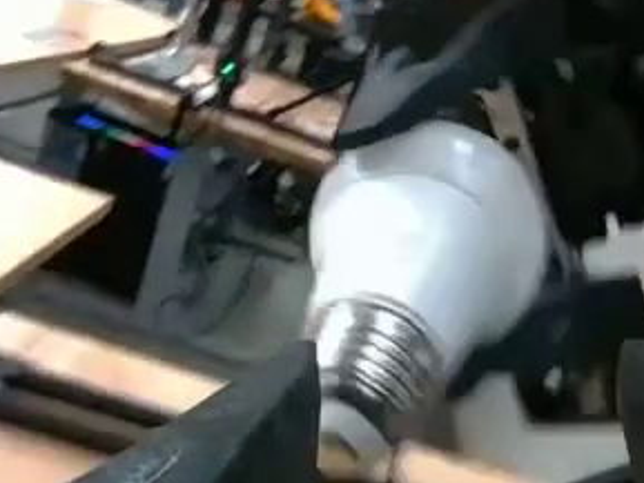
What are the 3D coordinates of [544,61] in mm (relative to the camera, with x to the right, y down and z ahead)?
(64, -52, 202)

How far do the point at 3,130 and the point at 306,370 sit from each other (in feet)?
10.92

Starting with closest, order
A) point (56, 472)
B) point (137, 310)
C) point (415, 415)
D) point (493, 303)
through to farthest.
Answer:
point (415, 415) → point (493, 303) → point (56, 472) → point (137, 310)

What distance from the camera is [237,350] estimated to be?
276.7cm

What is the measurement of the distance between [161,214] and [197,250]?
34.4 cm

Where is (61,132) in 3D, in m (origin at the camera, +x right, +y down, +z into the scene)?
(-0.873, -0.370, 2.587)

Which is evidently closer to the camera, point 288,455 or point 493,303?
point 288,455

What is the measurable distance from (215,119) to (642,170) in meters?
2.11

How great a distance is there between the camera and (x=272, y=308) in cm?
316.6

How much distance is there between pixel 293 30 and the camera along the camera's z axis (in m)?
3.46

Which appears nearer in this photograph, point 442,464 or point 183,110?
point 442,464

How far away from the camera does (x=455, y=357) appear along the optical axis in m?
0.15

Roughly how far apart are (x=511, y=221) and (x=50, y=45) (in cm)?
239.1

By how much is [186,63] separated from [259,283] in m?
1.11

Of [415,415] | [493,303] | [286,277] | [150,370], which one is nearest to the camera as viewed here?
[415,415]

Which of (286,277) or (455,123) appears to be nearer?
(455,123)

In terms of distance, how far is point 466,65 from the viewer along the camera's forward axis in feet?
0.60

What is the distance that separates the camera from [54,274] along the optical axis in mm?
2715

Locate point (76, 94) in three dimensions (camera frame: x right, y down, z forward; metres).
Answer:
(-0.711, -0.433, 2.239)

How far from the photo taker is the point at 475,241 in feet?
0.53

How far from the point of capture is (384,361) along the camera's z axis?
0.448ft

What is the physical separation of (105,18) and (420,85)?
10.063 ft

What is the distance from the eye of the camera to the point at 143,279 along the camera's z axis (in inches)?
101.83
